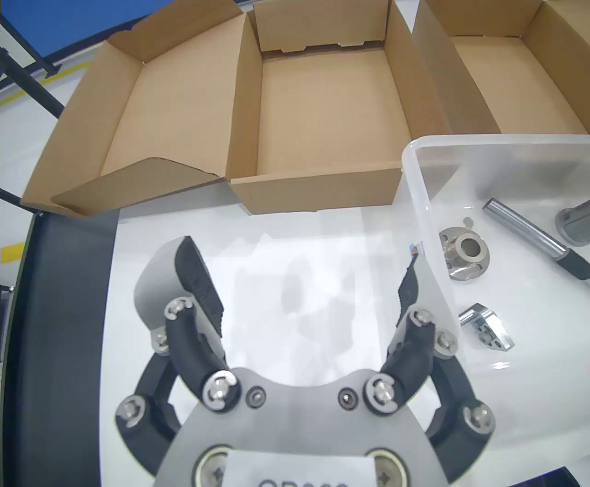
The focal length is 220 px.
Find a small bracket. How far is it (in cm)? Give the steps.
Pixel: (488, 327)
Endpoints: (466, 309), (512, 347)
Size in the image = √((512 - 466)² + (347 - 309)²) = 60 px
Actual size ≈ 4.8 cm
Distance = focal length × actual size / size in the image = 220 × 4.8 / 60 = 17.6 cm
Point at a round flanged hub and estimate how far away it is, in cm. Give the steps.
Pixel: (464, 252)
Endpoints: (459, 227), (473, 279)
Size in the image = √((473 - 459)² + (279 - 227)²) = 54 px
Actual size ≈ 5.3 cm
Distance = focal length × actual size / size in the image = 220 × 5.3 / 54 = 21.6 cm
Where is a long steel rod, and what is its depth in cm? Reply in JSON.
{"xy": [530, 234], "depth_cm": 20.9}
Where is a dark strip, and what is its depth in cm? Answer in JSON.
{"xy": [59, 332], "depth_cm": 25.1}
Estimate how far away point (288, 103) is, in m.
0.31
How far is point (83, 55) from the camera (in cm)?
115.1
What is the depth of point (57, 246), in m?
0.29
